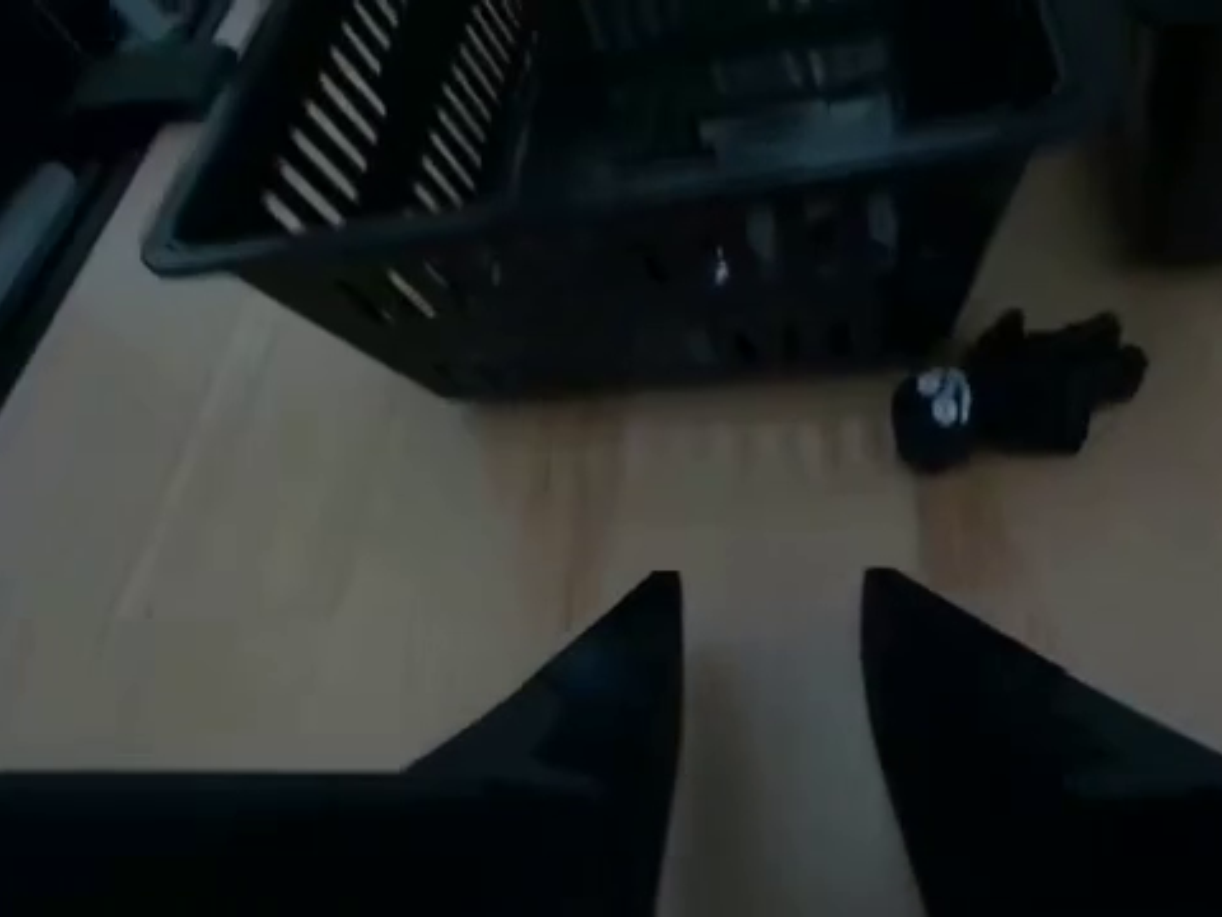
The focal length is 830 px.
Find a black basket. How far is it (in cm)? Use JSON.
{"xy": [574, 194], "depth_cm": 9.1}
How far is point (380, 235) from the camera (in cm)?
9.6
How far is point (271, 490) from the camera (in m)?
0.151
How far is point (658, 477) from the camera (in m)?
0.132
